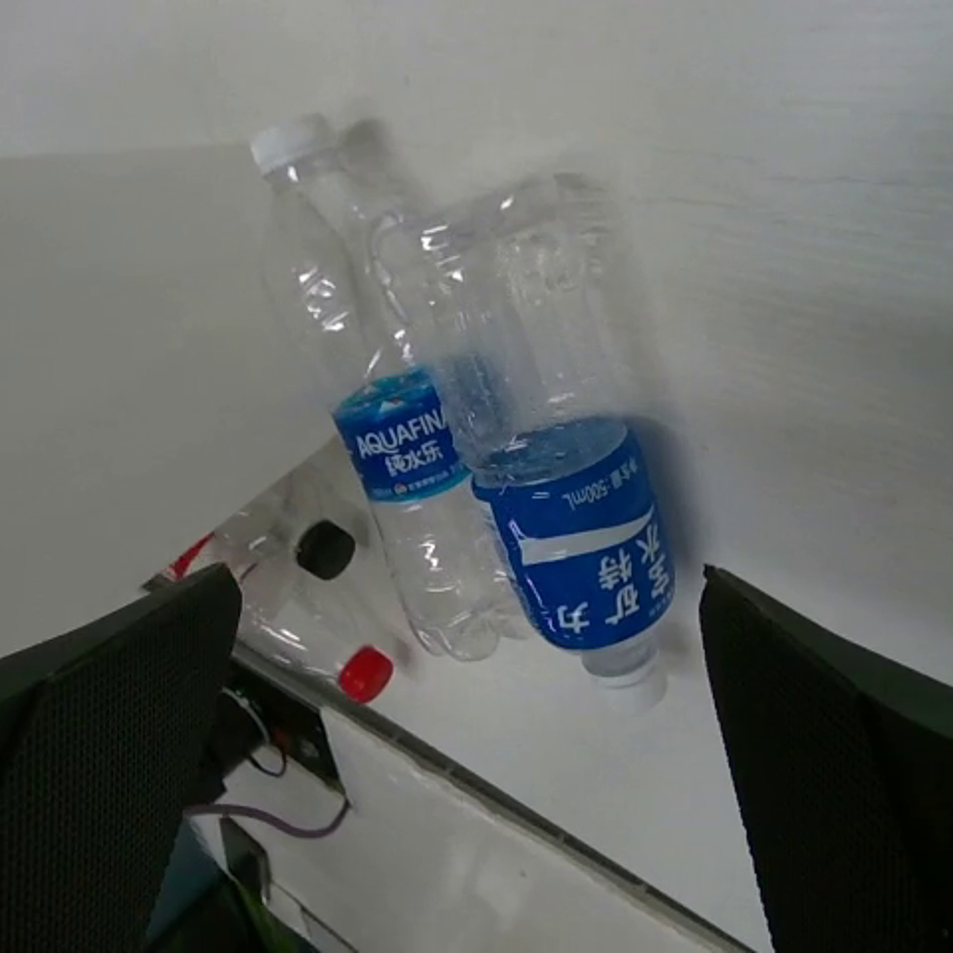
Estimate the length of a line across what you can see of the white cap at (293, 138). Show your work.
Actual size ≈ 2.9 cm
Opposite edges: (255, 156), (327, 124)
Size in pixels = √((327 - 255)² + (156 - 124)²) = 79 px
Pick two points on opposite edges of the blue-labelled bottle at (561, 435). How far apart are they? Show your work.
Actual size ≈ 21.0 cm
Opposite edges: (482, 196), (651, 703)
Size in pixels = √((651 - 482)² + (703 - 196)²) = 534 px
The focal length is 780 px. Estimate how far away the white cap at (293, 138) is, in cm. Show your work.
Distance = focal length · actual size / size in pixels = 780 · 2.9 / 79 = 28.6 cm
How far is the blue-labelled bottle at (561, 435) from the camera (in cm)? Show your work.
Distance = focal length · actual size / size in pixels = 780 · 21.0 / 534 = 30.7 cm
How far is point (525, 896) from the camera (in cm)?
55.9
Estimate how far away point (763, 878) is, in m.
0.113
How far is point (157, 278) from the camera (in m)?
0.290
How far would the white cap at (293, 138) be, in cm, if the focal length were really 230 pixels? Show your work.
Distance = focal length · actual size / size in pixels = 230 · 2.9 / 79 = 8.4 cm
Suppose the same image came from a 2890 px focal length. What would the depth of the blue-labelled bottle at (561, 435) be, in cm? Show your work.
Distance = focal length · actual size / size in pixels = 2890 · 21.0 / 534 = 113.7 cm
